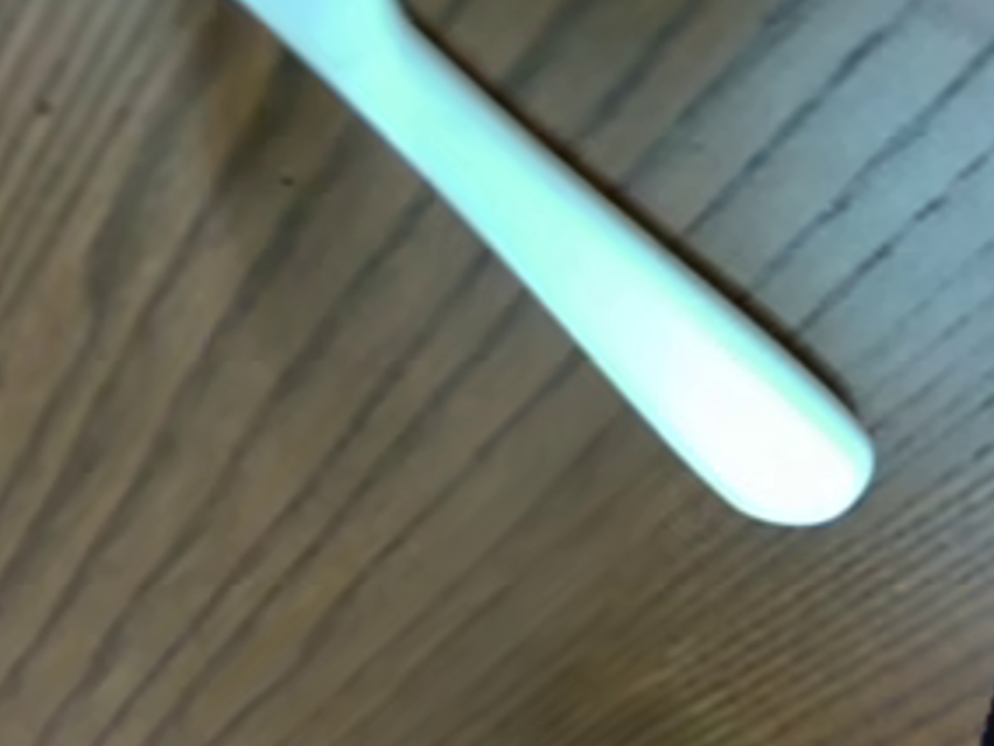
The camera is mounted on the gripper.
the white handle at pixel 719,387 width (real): 1.7 centimetres
